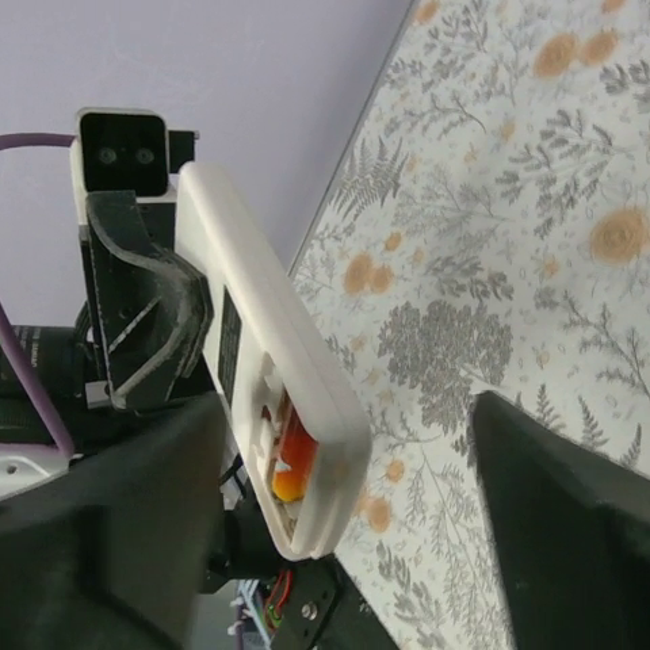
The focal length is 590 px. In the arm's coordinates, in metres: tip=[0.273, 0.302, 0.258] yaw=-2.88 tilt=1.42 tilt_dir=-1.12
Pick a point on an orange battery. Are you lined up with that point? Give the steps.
Orange battery: pixel (297, 443)
Going straight down, the gripper lands at: (349, 403)
Gap right in the image: about -0.005 m
Gap up in the image: about -0.011 m
Image right, in the arm's axes = (cos(yaw), sin(yaw)) = (cos(-2.88), sin(-2.88)) = (-0.966, -0.259)
Image up, in the arm's axes = (-sin(yaw), cos(yaw)) = (0.259, -0.966)
Move = gap right * image right + gap up * image up = -0.005 * (-0.966, -0.259) + (-0.011) * (0.259, -0.966) = (0.002, 0.012) m
New position = tip + move = (0.273, 0.302) + (0.002, 0.012) = (0.275, 0.314) m
Length of the move = sqrt(0.002^2 + 0.012^2) = 0.012 m
Lined up (within 0.02 m)? 0.012 < 0.02, so yes
